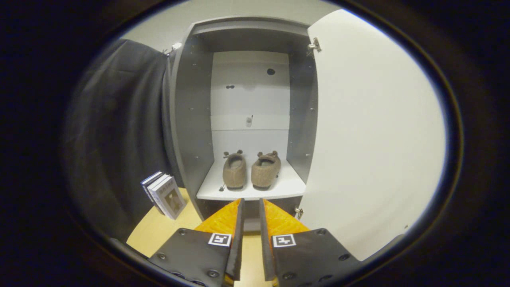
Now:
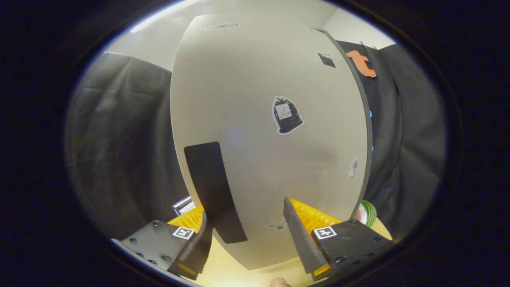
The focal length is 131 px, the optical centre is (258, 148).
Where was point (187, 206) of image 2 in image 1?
[155, 182]
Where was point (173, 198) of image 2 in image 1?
[142, 175]
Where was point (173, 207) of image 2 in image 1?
[142, 184]
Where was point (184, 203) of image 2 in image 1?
[153, 179]
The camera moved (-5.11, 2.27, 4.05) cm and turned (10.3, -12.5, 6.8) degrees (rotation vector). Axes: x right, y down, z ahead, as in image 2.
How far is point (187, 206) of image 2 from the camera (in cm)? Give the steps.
In image 1: (155, 182)
Lens distortion: too large to triangulate
Depth ≈ 43.8 cm
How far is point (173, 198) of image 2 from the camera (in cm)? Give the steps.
In image 1: (142, 175)
Lens distortion: too large to triangulate
Depth ≈ 61.7 cm
